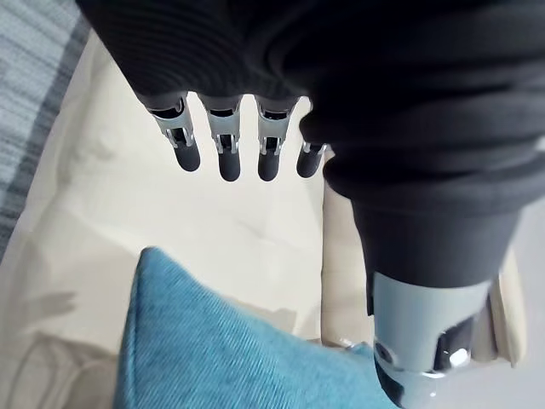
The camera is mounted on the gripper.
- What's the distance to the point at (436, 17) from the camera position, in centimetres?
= 4
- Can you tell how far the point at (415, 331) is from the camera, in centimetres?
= 7
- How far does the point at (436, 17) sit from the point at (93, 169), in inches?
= 16
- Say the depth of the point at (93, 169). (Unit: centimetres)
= 34
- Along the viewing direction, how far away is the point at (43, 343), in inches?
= 10
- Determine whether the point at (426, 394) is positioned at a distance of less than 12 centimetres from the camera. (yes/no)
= yes
